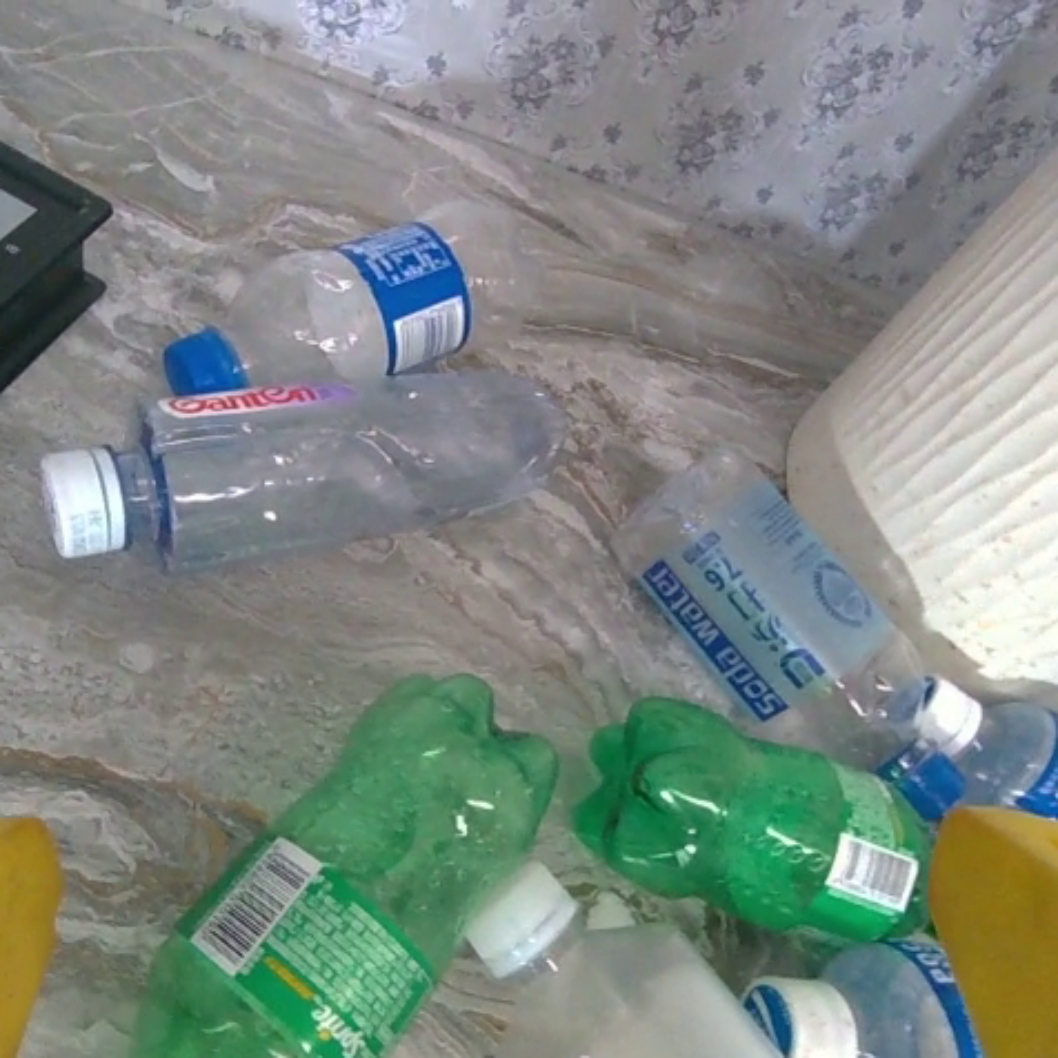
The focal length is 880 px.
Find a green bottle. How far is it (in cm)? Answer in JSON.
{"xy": [305, 961], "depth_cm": 19.7}
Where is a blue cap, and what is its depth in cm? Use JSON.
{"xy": [203, 361], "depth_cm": 29.9}
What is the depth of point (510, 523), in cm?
36.3
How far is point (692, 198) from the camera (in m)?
0.576
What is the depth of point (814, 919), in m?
0.273
